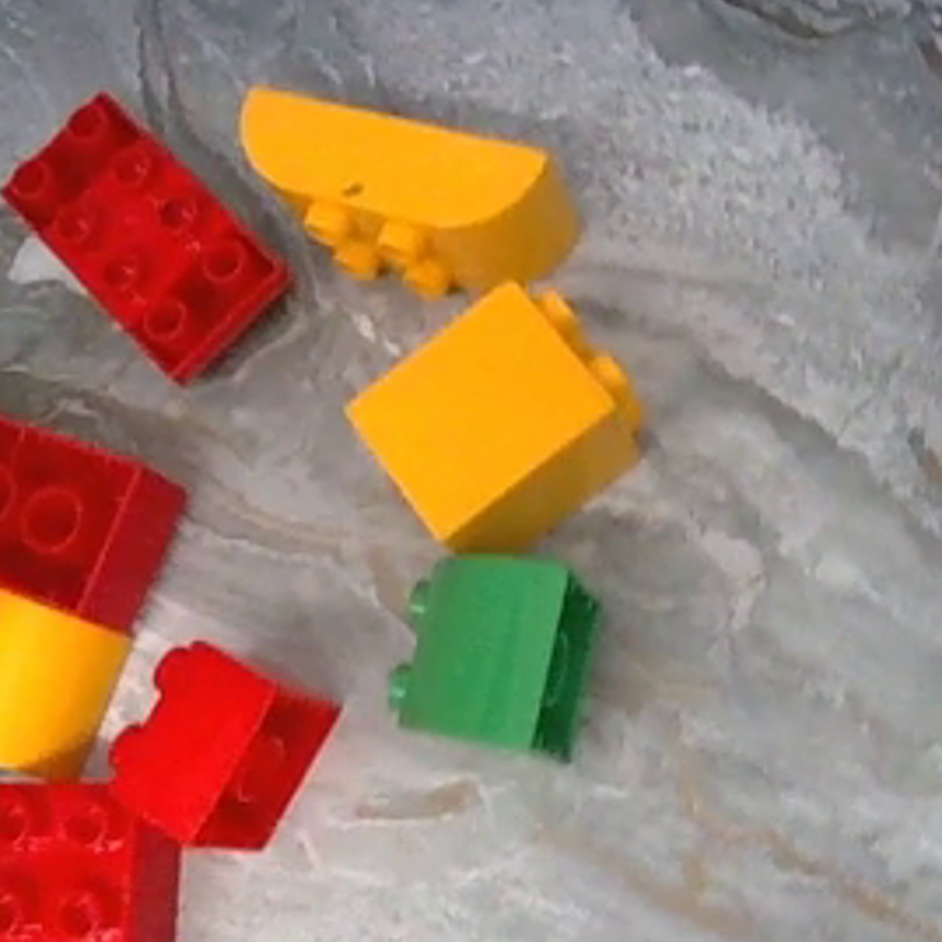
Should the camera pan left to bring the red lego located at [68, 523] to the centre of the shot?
Yes.
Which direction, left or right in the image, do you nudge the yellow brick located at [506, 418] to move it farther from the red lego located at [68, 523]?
Right.
